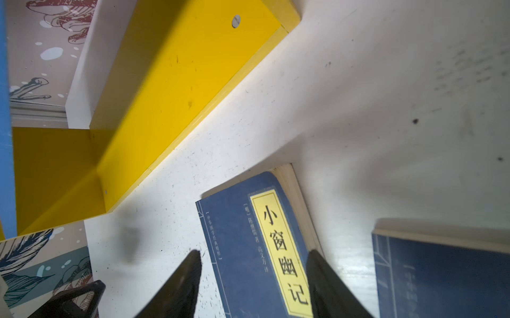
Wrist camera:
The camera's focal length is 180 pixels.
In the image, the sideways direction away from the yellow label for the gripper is left.
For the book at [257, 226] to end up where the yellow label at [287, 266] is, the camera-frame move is 2.3cm right, 2.4cm down and 1.5cm back.
